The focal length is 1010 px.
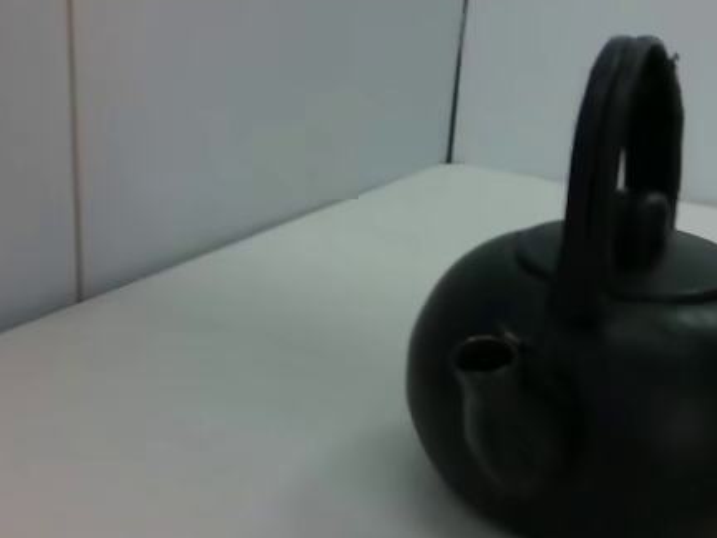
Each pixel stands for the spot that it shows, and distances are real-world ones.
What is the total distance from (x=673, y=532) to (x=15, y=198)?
0.312 m

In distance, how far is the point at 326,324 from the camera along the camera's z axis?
49.1 centimetres

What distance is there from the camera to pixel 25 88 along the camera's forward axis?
0.447 metres

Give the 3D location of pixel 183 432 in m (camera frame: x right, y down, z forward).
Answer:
(-0.066, 0.062, 0.380)

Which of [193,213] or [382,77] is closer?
[193,213]

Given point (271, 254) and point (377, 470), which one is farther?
point (271, 254)

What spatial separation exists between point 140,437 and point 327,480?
75 mm

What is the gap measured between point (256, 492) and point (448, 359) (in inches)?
3.32

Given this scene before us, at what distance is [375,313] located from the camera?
50.9cm

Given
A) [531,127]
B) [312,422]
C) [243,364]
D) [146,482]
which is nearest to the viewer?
[146,482]

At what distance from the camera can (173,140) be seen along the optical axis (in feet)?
1.765

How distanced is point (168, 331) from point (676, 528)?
0.257 metres

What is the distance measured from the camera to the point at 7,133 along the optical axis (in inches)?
17.45

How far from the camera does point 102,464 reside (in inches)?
14.02

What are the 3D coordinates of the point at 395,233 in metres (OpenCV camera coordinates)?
(0.024, -0.023, 0.643)

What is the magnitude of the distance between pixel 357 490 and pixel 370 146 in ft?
1.343

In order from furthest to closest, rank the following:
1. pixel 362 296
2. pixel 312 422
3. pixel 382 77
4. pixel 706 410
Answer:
pixel 382 77, pixel 362 296, pixel 312 422, pixel 706 410

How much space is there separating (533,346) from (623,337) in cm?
2.6

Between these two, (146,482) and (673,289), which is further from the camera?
(146,482)

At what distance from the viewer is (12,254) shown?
46.0cm

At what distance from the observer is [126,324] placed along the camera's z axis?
0.476m

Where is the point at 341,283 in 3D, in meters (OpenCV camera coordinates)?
(-0.009, 0.008, 0.546)

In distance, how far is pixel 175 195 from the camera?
55.0 centimetres
